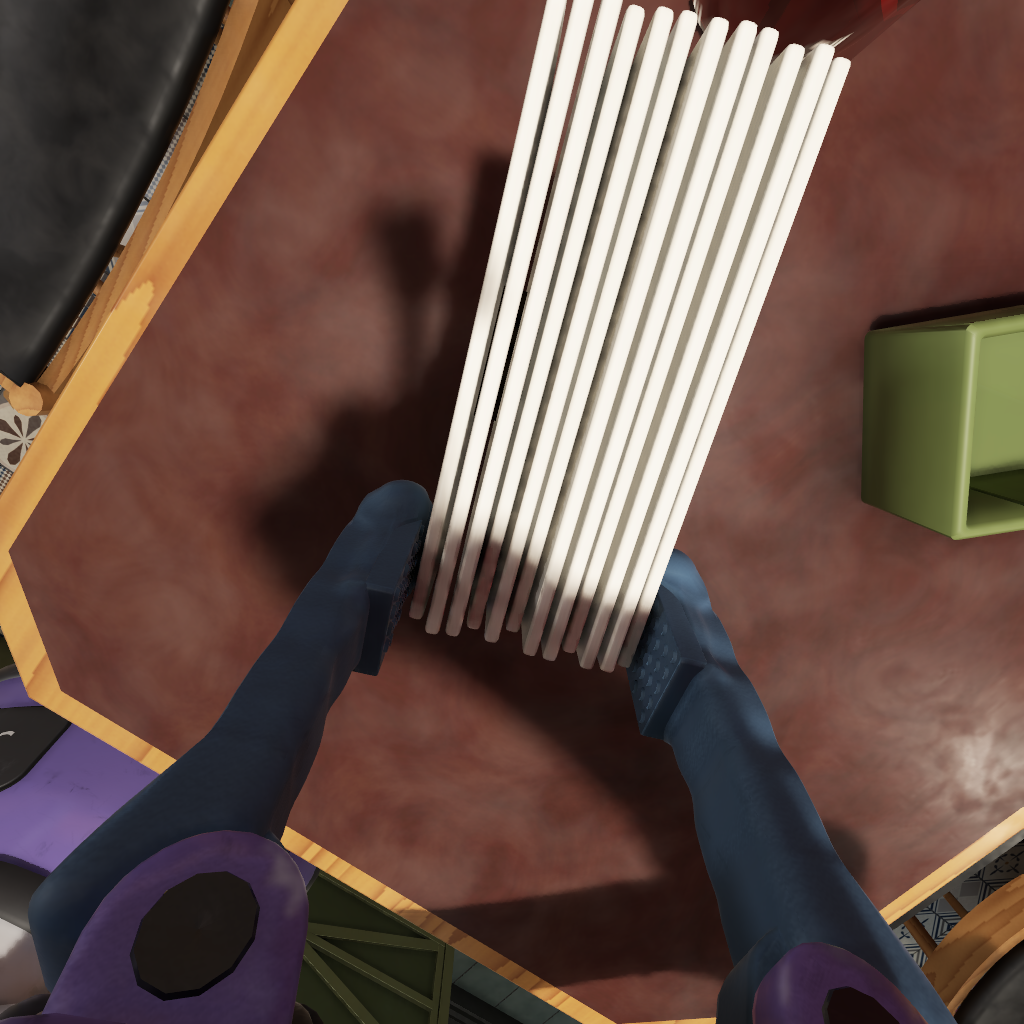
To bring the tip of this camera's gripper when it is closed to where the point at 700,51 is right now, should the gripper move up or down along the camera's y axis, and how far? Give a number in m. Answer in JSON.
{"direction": "up", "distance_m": 0.088}

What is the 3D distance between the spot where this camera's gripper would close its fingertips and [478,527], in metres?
0.03

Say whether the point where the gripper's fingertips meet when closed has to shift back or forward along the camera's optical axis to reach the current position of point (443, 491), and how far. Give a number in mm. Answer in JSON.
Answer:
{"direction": "back", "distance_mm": 26}

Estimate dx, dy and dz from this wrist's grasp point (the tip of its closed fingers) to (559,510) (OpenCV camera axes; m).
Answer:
(0.006, -0.014, -0.023)

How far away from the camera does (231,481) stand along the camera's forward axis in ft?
0.87

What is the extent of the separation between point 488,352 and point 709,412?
5.1 cm

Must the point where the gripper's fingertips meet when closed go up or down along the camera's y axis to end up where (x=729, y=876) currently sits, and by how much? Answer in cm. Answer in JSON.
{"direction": "down", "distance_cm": 3.9}

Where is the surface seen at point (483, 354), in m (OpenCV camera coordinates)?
(-0.006, -0.031, 0.102)

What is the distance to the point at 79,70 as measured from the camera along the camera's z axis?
0.49 m

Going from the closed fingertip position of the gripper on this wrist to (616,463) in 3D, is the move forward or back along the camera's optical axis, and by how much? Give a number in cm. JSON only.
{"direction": "back", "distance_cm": 3.3}

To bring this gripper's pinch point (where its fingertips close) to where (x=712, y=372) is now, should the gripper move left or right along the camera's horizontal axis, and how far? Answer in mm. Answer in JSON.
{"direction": "right", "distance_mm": 33}

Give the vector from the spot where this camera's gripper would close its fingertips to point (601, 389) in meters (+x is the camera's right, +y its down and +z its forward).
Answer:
(0.013, -0.037, -0.035)

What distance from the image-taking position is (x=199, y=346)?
24.8 centimetres

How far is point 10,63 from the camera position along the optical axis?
48.8 centimetres

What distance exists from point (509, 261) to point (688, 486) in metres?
0.06

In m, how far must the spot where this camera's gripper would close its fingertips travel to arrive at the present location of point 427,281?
0.17

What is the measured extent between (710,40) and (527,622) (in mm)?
109

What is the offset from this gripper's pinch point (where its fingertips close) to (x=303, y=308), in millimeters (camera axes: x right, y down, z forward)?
(-100, -108, 108)

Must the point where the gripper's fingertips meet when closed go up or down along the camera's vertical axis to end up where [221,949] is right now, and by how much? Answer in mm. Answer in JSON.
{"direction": "down", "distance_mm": 23}

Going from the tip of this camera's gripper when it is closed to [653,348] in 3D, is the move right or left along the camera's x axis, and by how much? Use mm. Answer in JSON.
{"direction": "right", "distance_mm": 22}
